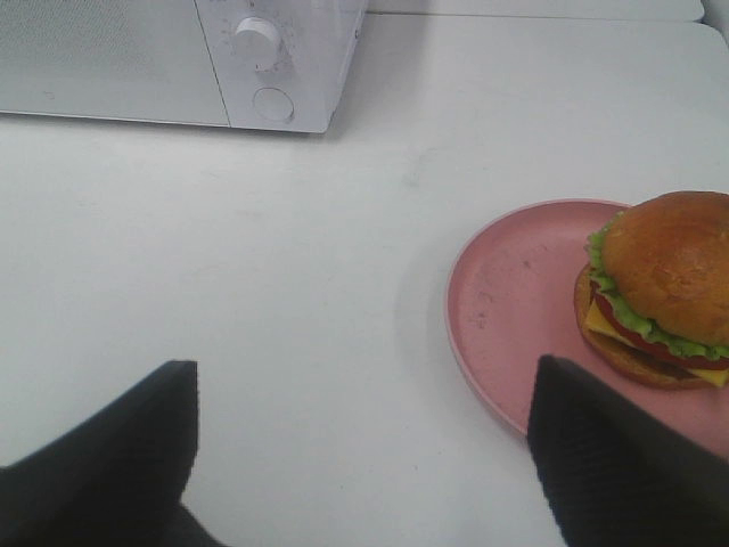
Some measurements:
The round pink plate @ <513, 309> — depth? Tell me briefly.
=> About 40.4 centimeters.
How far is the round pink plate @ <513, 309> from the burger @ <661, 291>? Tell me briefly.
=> ~11.5 centimeters
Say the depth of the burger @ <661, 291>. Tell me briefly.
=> It's roughly 30.3 centimeters from the lens.
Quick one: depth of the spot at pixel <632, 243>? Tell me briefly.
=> Maybe 31.9 centimeters.
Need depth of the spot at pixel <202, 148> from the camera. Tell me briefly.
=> Estimated at 54.6 centimeters.
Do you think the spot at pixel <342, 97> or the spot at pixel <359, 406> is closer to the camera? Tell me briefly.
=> The spot at pixel <359, 406> is nearer the lens.
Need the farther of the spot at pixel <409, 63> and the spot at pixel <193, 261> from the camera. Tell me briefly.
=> It's the spot at pixel <409, 63>.
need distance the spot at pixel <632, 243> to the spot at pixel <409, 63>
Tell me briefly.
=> It's about 37.4 centimeters.
